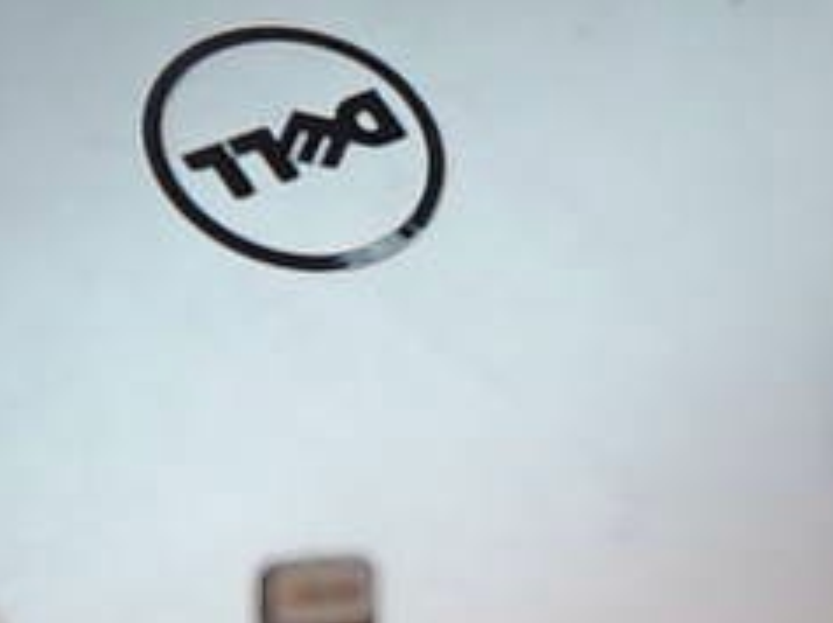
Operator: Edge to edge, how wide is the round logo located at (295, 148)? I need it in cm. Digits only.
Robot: 4.0
